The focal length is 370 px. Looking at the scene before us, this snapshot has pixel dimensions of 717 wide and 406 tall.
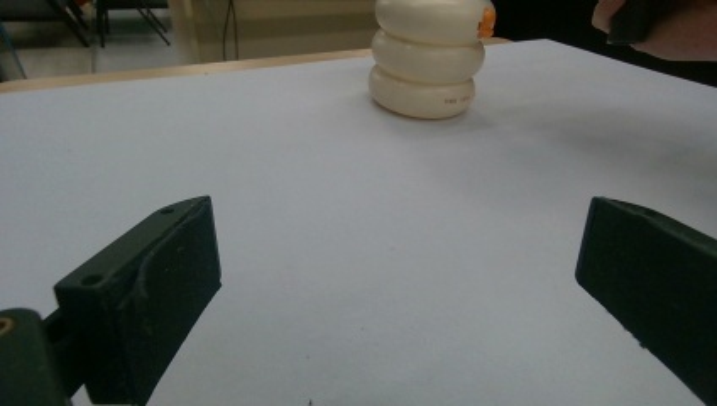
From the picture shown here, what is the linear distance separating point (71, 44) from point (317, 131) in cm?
333.0

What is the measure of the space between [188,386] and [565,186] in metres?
0.263

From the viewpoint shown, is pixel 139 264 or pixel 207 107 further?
pixel 207 107

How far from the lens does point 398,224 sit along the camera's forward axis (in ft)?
0.717

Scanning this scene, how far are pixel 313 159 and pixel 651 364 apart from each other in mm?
220

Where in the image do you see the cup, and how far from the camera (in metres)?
[428, 58], 0.302 metres

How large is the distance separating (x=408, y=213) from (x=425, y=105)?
0.452 ft

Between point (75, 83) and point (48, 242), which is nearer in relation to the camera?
point (48, 242)

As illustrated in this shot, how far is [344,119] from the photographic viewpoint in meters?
0.330

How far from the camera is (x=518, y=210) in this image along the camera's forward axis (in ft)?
0.785

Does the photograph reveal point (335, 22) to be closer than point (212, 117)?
No

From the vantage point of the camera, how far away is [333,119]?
328 millimetres

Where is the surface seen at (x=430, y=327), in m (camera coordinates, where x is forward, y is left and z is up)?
(0.163, -0.032, -0.055)

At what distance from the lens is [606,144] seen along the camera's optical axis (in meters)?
0.328

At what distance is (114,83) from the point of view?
0.355m

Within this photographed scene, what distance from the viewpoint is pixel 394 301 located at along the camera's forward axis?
6.82 inches

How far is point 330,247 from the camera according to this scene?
199 millimetres

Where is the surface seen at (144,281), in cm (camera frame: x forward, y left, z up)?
(6.6, 3.9, -1.4)
